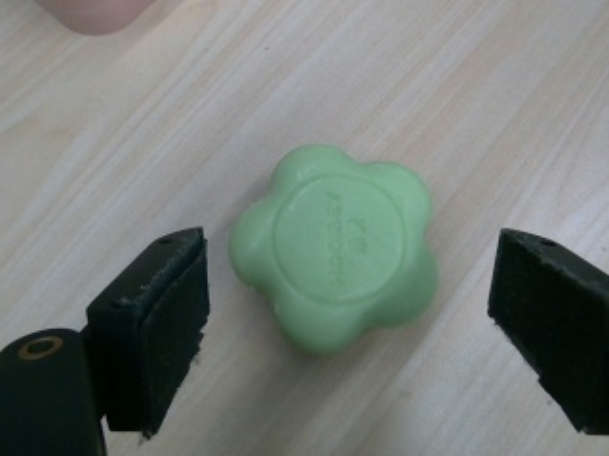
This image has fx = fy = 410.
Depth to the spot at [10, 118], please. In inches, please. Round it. 7
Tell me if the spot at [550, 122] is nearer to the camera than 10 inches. Yes.
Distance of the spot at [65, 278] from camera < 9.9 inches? Yes.
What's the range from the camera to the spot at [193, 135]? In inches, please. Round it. 7
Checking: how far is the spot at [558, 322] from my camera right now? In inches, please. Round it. 3
